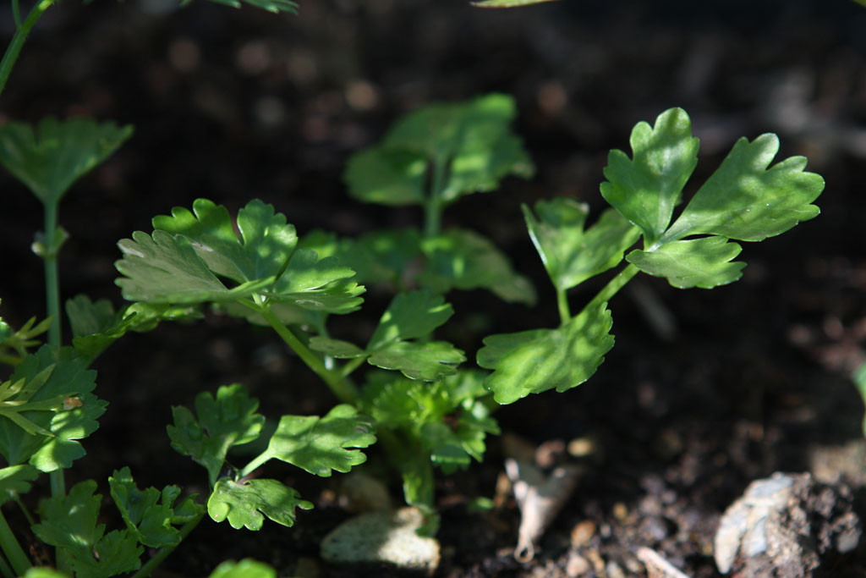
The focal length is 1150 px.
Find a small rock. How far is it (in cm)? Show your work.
Location: (383, 541)
Opposite edges: (322, 540), (438, 542)
Apparent size = √((438 - 322)² + (542 - 540)²) = 116 px
Actual size ≈ 2.1 cm
Depth = focal length × actual size / apparent size = 1150 × 2.1 / 116 = 20.8 cm
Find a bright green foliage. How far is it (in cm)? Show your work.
Location: (232, 259)
Opposite edges: (121, 249), (362, 287)
Apparent size = √((362 - 121)² + (287 - 249)²) = 244 px
Actual size ≈ 4.0 cm
Depth = focal length × actual size / apparent size = 1150 × 4.0 / 244 = 18.9 cm
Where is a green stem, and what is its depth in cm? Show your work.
Location: (51, 275)
Opposite edges: (49, 202), (55, 346)
Apparent size = √((55 - 49)² + (346 - 202)²) = 144 px
Actual size ≈ 2.6 cm
Depth = focal length × actual size / apparent size = 1150 × 2.6 / 144 = 20.8 cm
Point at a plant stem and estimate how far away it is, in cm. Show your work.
Location: (311, 359)
Opposite edges: (241, 301), (356, 402)
Apparent size = √((356 - 241)² + (402 - 301)²) = 153 px
Actual size ≈ 2.6 cm
Depth = focal length × actual size / apparent size = 1150 × 2.6 / 153 = 19.5 cm
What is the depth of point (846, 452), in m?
0.23
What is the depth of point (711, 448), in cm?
23.3
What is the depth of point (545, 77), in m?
0.32
